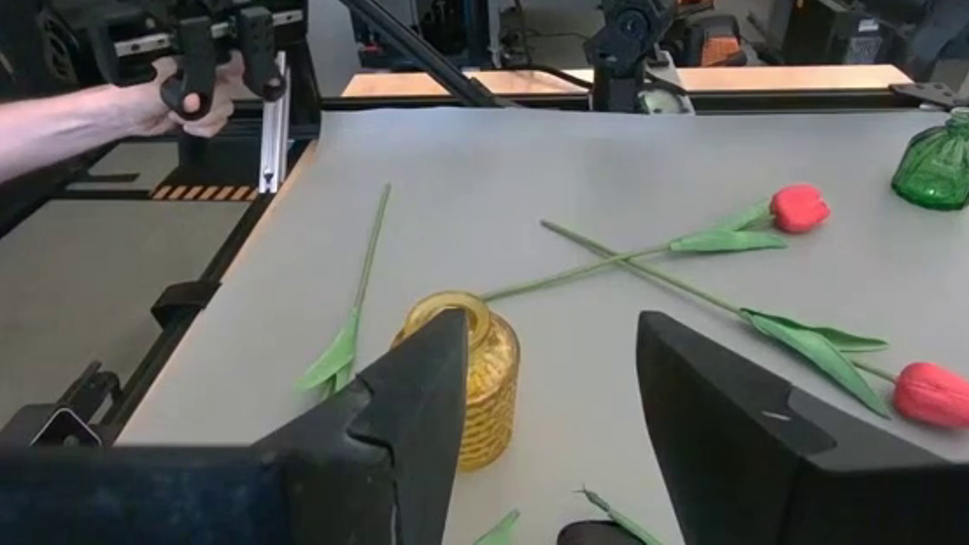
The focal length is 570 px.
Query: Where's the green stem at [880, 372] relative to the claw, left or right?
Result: Right.
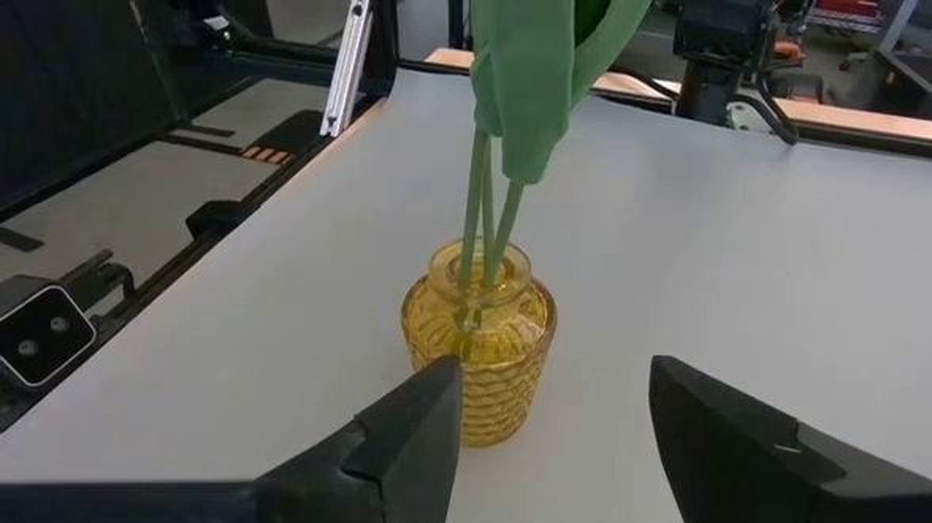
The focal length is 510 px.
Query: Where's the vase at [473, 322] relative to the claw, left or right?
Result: Left.
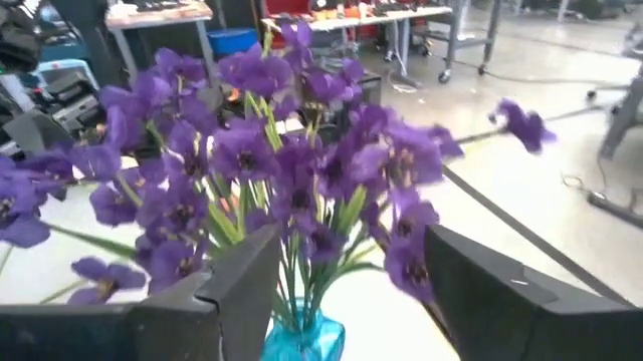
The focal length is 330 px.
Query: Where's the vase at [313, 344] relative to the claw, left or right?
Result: Left.
